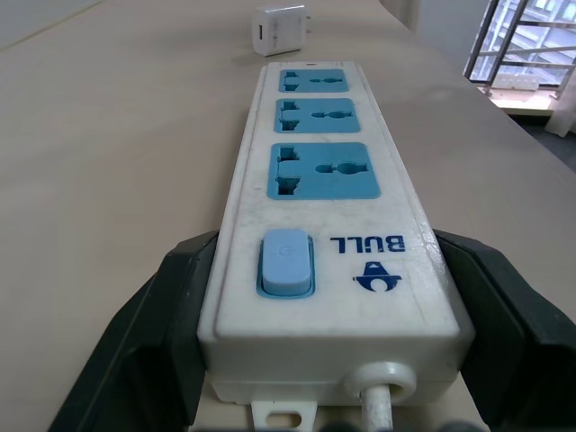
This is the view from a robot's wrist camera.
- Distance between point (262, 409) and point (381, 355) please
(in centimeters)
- 3.3 cm
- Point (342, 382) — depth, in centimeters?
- 8.1 cm
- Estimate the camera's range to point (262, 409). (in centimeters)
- 8.6 cm
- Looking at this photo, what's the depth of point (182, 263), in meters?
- 0.076 m
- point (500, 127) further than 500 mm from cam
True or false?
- false
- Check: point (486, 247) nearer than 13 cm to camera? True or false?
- true
